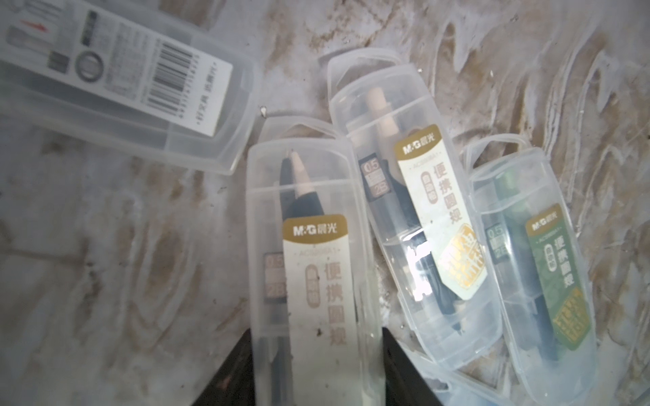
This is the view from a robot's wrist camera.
1. Estimate the camera's range to point [488, 369]. Answer in a sentence.
As far as I can tell, point [488, 369] is 13.2 cm from the camera.
2. depth of point [482, 378]
Tell me briefly.
Point [482, 378] has a depth from the camera of 13.1 cm.
3. What's the range from the camera to point [198, 273]? Answer in a sentence.
In this image, the depth of point [198, 273] is roughly 10.0 cm.
4. I want to know how far point [322, 257] is from the camera. Tell me briefly.
Point [322, 257] sits 7.3 cm from the camera.
5. For this image, is the camera closer to point [203, 152] or not, when compared with point [427, 94]?
Yes.
6. What's the z-distance of point [431, 207] from the camera? Tell me briefly.
In camera coordinates, point [431, 207] has a depth of 9.6 cm.
7. What's the as-the-crow-flies distance from point [488, 369] to point [427, 94]? Tell me briefly.
Straight-line distance, point [488, 369] to point [427, 94]: 14.7 cm.
8. Measure point [198, 273] to point [482, 378], straight line. Tell me briefly.
Straight-line distance, point [198, 273] to point [482, 378]: 16.4 cm.
